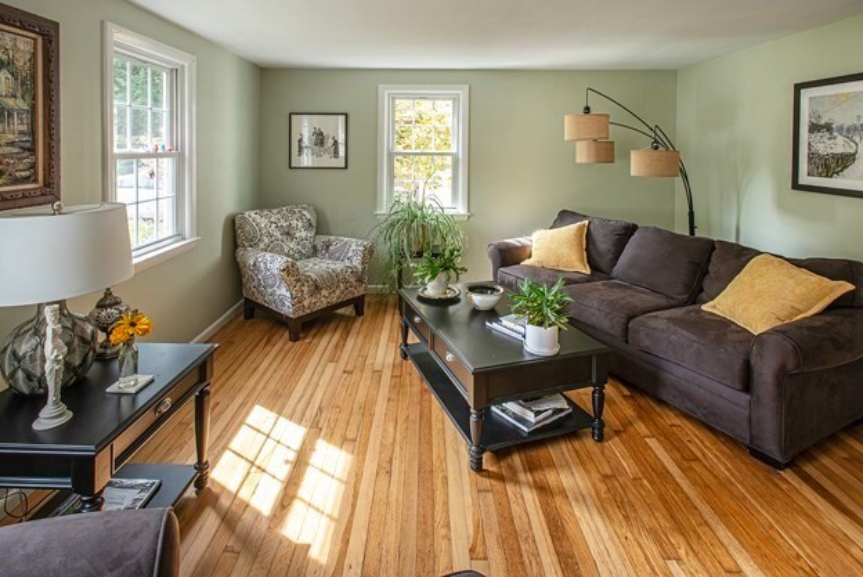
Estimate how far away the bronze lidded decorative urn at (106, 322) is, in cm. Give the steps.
Opposite edges: (110, 288), (96, 357)
Real size ≈ 27.5 cm
Apparent size = √((110 − 96)² + (357 − 288)²) = 70 px
Focal length ≈ 580 px
Distance = focal length × real size / apparent size = 580 × 27.5 / 70 = 227.9 cm
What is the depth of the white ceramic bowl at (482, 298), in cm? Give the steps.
Opposite edges: (465, 291), (504, 291)
Real size ≈ 23.4 cm
Apparent size = 504 − 465 = 39 px
Distance = focal length × real size / apparent size = 580 × 23.4 / 39 = 348.0 cm
